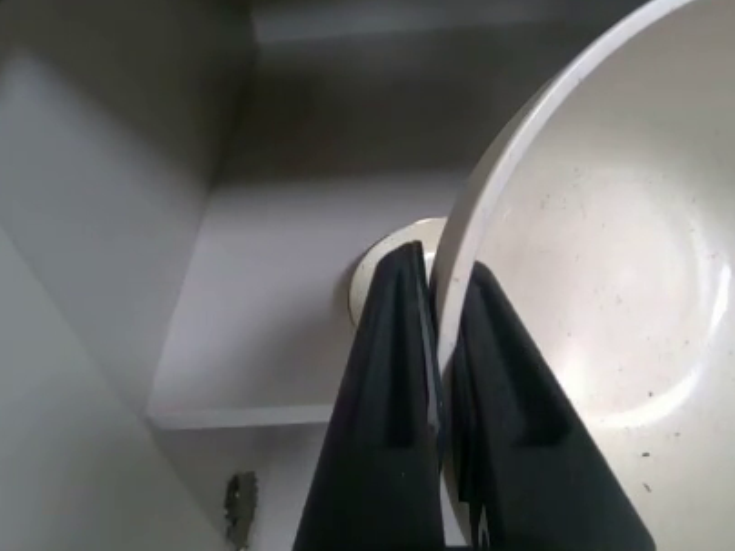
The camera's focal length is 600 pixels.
### Which is the more distant of the shelf at x=281, y=355 and the bowl at x=683, y=308? Return JSON.
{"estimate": "shelf"}

### Which is the more distant of the spot at pixel x=188, y=159 and the spot at pixel x=512, y=233? Return JSON.
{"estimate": "spot at pixel x=188, y=159"}

### Which is the more distant of the spot at pixel x=228, y=539 and the spot at pixel x=646, y=490? Return JSON.
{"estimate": "spot at pixel x=228, y=539"}

### Which is the more distant of the spot at pixel x=17, y=380 and the spot at pixel x=477, y=102? Return JSON.
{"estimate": "spot at pixel x=477, y=102"}

### Is the spot at pixel x=717, y=408 less than 300 millimeters out from the lens? Return JSON.
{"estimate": true}

